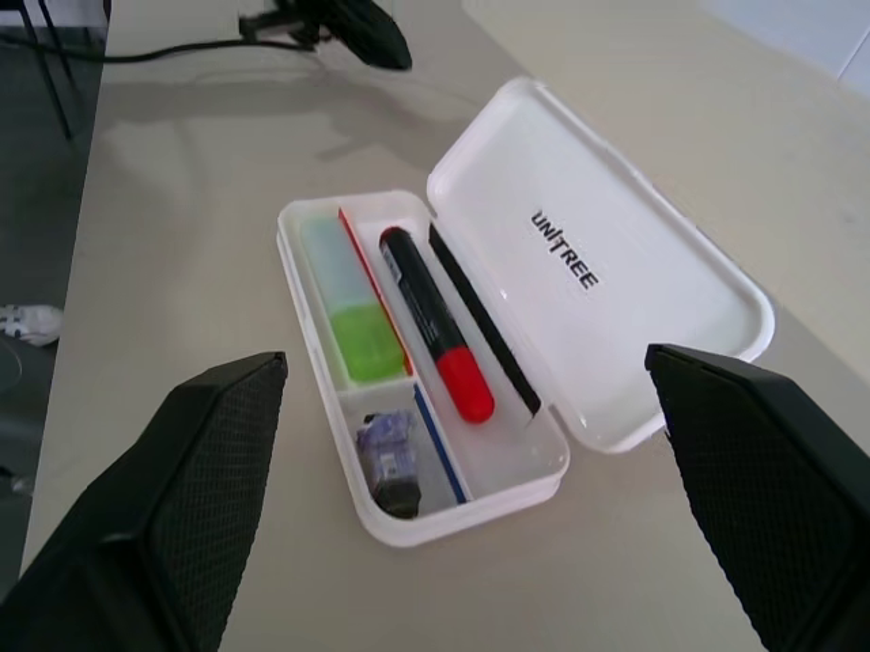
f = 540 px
How wide is the green marker @ (x=370, y=347), for grasping purposes? -> ~2.7 centimetres
